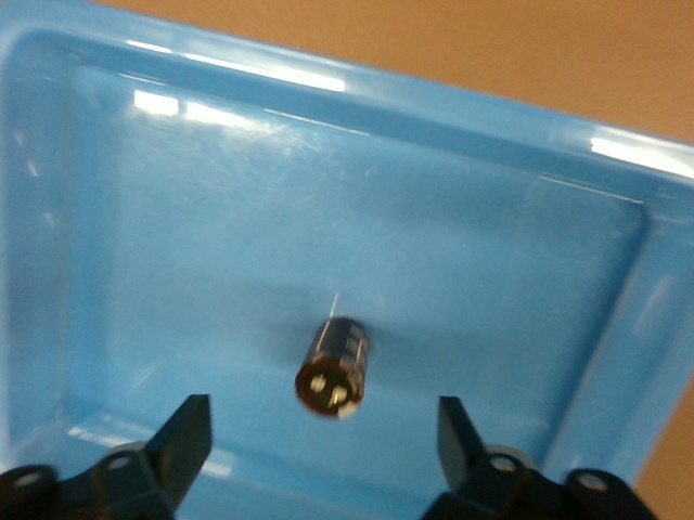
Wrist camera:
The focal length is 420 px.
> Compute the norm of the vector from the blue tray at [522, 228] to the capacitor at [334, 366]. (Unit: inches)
4.3 inches
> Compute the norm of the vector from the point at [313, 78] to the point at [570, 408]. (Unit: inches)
8.1 inches
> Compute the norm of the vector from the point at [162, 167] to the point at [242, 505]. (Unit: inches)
7.8 inches
